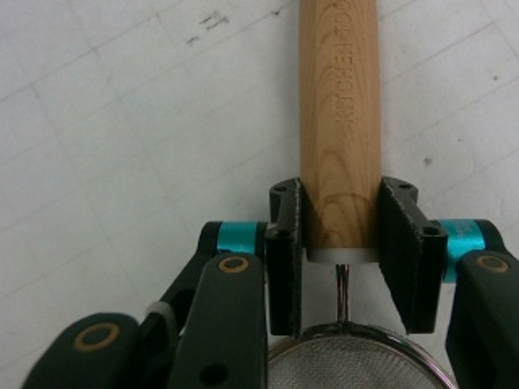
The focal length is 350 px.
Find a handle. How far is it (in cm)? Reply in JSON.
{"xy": [338, 33], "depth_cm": 8.9}
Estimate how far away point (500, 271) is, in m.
0.06
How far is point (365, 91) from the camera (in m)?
0.09
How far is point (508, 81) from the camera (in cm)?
11.1
